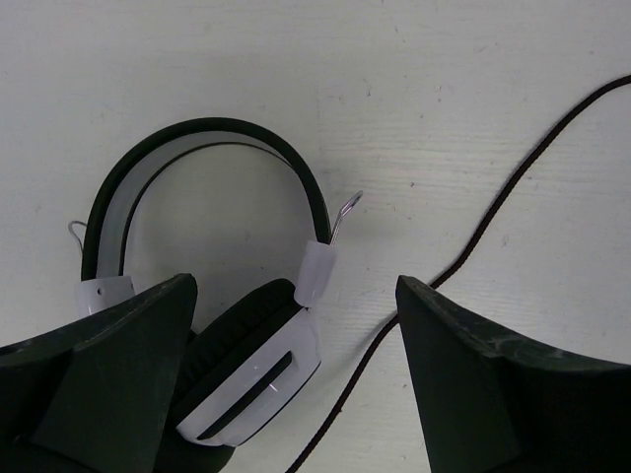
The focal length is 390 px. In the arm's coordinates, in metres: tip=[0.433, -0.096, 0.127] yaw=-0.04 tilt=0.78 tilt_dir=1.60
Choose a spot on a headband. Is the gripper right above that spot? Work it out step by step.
Headband: pixel (197, 138)
Spot straight below the gripper: (305, 262)
Error right in the picture ≈ -0.070 m
Error up in the picture ≈ 0.069 m
Picture right, in the arm's axes = (cos(yaw), sin(yaw)) = (cos(-0.04), sin(-0.04)) = (0.999, -0.040)
Picture up, in the arm's axes = (-sin(yaw), cos(yaw)) = (0.040, 0.999)
Move = error right * picture right + error up * picture up = -0.070 * (0.999, -0.040) + 0.069 * (0.040, 0.999) = (-0.067, 0.072) m
Goal = tip + move = (0.433, -0.096) + (-0.067, 0.072) = (0.366, -0.024) m
Distance to move = sqrt((-0.067)^2 + 0.072^2) = 0.098 m
Lined up (within 0.02 m)? 0.098 >= 0.02, so no
